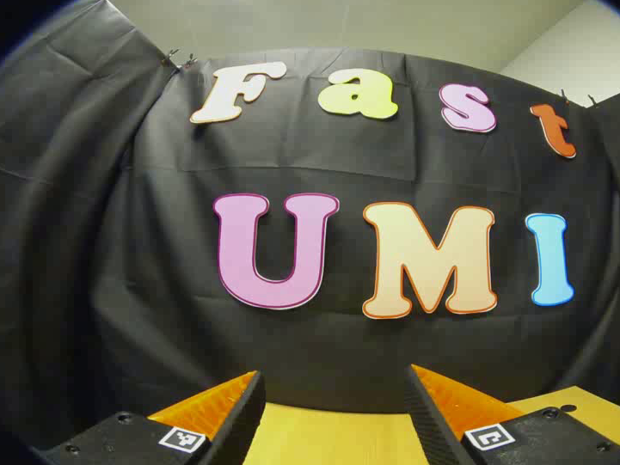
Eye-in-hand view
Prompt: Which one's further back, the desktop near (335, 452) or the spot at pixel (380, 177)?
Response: the spot at pixel (380, 177)

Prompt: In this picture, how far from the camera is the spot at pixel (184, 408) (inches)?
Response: 3.4 inches

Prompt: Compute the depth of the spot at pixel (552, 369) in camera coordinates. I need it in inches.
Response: 18.2 inches

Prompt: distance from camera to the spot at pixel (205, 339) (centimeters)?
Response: 62.4 centimeters

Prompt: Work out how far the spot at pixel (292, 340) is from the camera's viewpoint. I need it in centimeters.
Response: 60.1 centimeters

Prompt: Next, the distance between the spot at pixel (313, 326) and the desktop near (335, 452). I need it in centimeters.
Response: 34.1 centimeters

